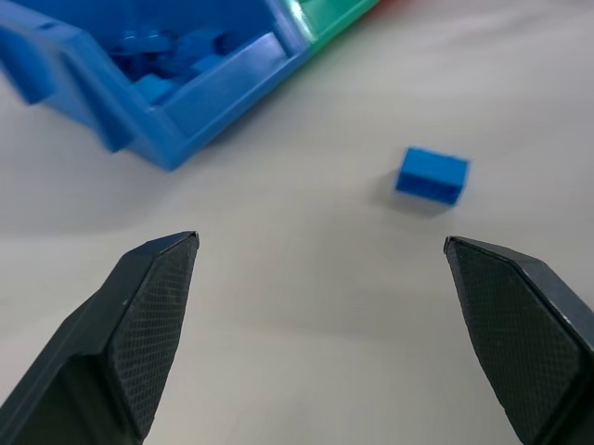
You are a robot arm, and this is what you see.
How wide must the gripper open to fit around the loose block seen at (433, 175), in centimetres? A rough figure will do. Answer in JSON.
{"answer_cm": 3}
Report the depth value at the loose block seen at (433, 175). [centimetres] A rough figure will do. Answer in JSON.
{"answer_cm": 18}
